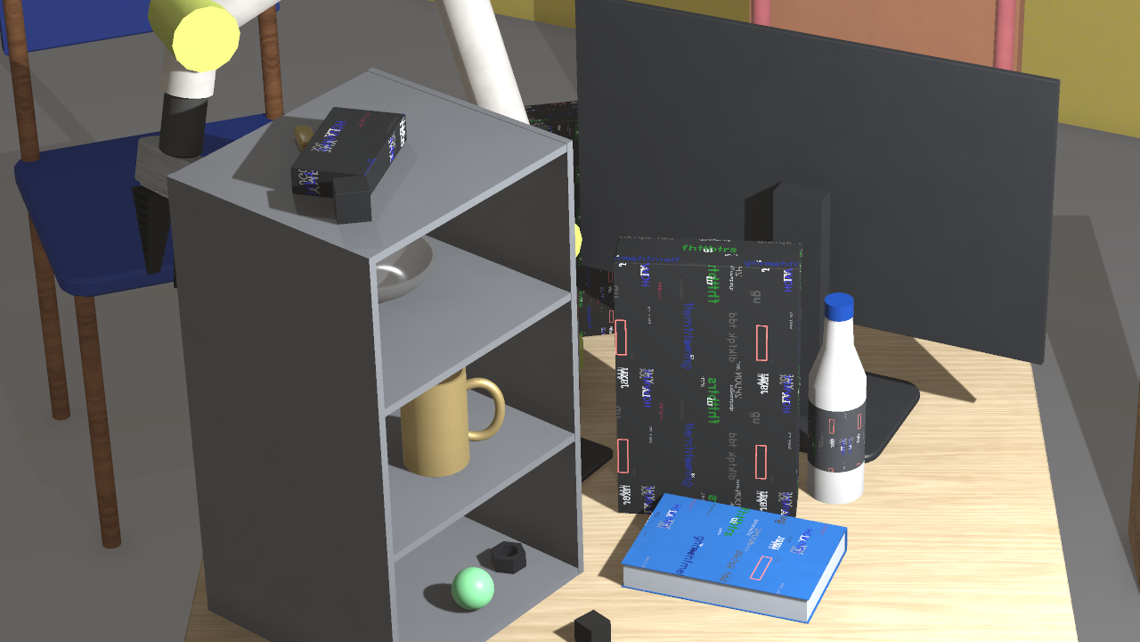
**Question:** Where along the depth axis is the book at (735,557), counting from the camera?
A) 3.37 m B) 4.80 m
**Answer:** A

**Question:** What's the depth to the box at (707,372)?
A) 1.64 m B) 3.40 m C) 14.57 m D) 7.04 m
**Answer:** B

**Question:** Given the spot at pixel (649,321) and the spot at pixel (1070,526), return the one farther from the camera.
A) the spot at pixel (1070,526) B) the spot at pixel (649,321)
**Answer:** A

